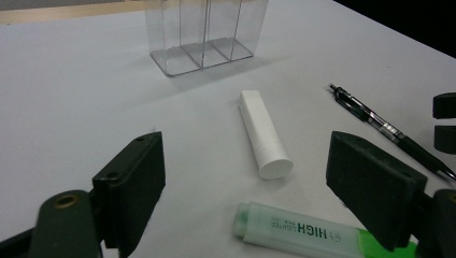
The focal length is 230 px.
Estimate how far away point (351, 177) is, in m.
0.09
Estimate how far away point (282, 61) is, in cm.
31.8
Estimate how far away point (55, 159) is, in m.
0.17
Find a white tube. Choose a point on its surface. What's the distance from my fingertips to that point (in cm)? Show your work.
Where the fingertips would meet: at (247, 144), depth ≈ 11.4 cm
White tube: at (264, 133), depth ≈ 19.0 cm
Ahead = object depth - fingertip depth = 19.0 - 11.4 = 7.6 cm
Right of the fingertips ≈ 2.0 cm
Down from the fingertips ≈ -0.4 cm
Distance = √(ahead² + right² + down²) = √(7.6² + 2.0² + (-0.4)²) = 7.9 cm
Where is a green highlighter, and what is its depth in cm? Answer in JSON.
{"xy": [301, 232], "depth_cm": 14.6}
